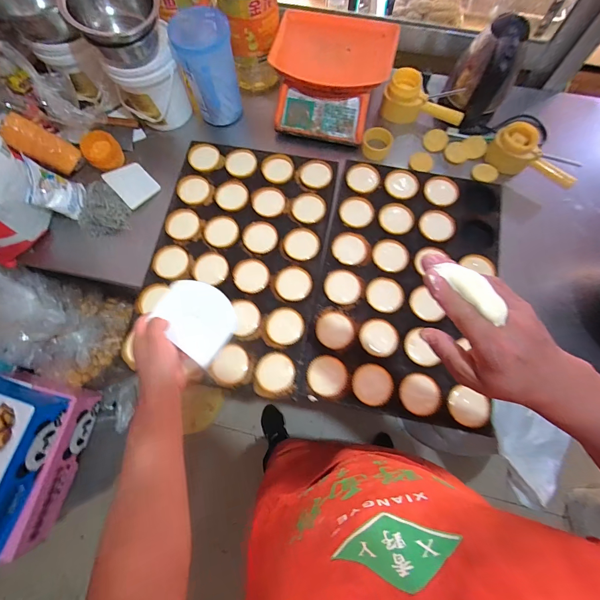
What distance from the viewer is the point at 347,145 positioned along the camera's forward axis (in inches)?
32.02

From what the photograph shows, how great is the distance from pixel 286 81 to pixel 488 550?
3.064 feet

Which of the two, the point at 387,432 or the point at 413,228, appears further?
the point at 387,432

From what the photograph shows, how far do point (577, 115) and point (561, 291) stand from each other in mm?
727

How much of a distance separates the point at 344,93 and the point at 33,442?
114.9 cm

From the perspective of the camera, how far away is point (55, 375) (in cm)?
93.8

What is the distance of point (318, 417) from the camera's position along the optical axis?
140.7 cm

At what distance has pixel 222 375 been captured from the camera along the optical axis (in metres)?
0.618

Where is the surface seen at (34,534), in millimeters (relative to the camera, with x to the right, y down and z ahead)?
(-701, 618, 811)

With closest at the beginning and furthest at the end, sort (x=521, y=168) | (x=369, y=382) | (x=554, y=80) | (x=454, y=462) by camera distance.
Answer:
1. (x=369, y=382)
2. (x=521, y=168)
3. (x=554, y=80)
4. (x=454, y=462)

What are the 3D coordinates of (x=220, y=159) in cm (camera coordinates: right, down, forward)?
(-20.3, -35.7, 78.1)

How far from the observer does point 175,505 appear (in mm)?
348

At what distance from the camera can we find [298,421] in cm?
138.9

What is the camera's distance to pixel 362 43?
0.784 meters

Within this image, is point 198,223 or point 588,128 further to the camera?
point 588,128

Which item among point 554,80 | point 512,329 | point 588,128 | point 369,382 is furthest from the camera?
point 588,128

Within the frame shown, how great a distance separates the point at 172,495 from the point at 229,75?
87.7cm

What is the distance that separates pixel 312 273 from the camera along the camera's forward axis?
0.694 metres

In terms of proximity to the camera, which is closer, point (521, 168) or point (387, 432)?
point (521, 168)

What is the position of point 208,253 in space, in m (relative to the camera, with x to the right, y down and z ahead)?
(-0.210, -0.107, 0.702)

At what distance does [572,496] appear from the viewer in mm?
1311

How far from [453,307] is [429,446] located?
1263 mm

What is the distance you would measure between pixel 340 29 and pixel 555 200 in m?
0.694
